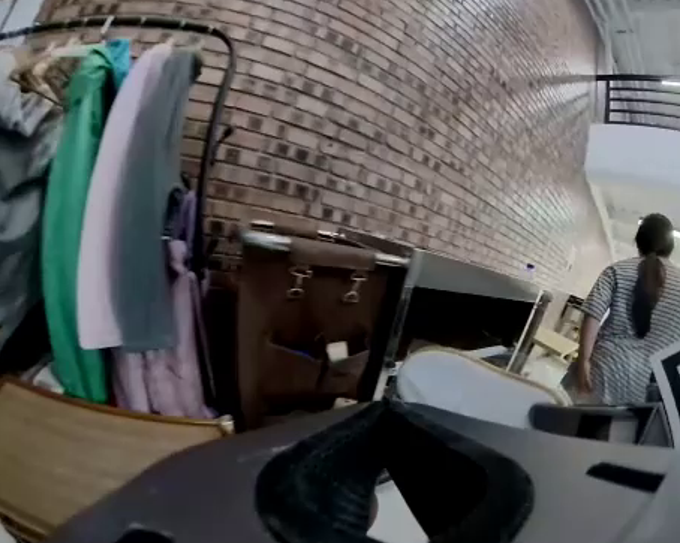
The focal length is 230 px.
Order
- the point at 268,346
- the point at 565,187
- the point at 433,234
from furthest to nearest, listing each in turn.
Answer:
the point at 565,187 → the point at 433,234 → the point at 268,346

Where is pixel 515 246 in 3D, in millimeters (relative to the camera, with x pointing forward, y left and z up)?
(1373, -1288, 224)

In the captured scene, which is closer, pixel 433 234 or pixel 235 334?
pixel 235 334

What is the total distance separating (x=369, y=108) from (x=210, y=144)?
61.0cm

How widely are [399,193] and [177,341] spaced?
3.065ft

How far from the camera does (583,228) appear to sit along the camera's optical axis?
1876mm

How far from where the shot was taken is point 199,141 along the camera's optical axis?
659mm

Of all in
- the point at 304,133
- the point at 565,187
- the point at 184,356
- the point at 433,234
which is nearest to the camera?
the point at 184,356

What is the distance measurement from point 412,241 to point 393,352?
0.69 metres

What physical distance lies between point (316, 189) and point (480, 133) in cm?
94.6

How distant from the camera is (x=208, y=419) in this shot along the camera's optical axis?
0.40 meters

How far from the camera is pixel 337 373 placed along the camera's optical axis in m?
0.42

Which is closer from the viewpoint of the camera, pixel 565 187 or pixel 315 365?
pixel 315 365

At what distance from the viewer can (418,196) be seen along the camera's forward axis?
986 mm

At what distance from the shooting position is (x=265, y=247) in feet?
1.17

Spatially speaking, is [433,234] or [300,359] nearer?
[300,359]

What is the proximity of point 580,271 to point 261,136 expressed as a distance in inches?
160.04

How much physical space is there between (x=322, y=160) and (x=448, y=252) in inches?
31.26

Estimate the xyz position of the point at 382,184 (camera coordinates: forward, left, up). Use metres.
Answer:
(0.915, -0.169, 0.367)

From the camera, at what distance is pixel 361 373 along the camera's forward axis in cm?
46.6

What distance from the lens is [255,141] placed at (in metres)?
0.72

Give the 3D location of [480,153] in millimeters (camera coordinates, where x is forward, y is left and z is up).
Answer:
(1028, -731, 674)

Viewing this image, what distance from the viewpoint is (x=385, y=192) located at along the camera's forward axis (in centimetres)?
92.8
